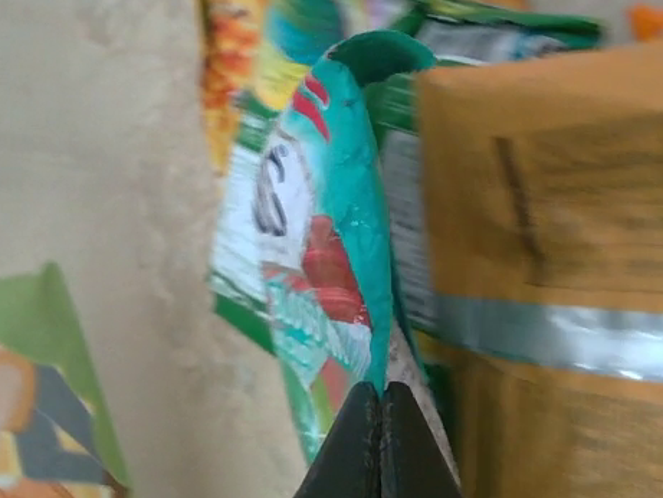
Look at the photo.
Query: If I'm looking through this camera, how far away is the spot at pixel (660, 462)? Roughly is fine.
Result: 0.13 metres
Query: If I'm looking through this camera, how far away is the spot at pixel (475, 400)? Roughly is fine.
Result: 0.17 metres
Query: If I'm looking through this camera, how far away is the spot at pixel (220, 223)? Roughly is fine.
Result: 0.25 metres
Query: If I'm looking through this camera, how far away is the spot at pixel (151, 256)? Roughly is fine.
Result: 0.32 metres
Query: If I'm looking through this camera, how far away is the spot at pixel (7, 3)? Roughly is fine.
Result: 0.43 metres
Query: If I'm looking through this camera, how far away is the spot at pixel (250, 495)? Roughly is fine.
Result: 0.27 metres
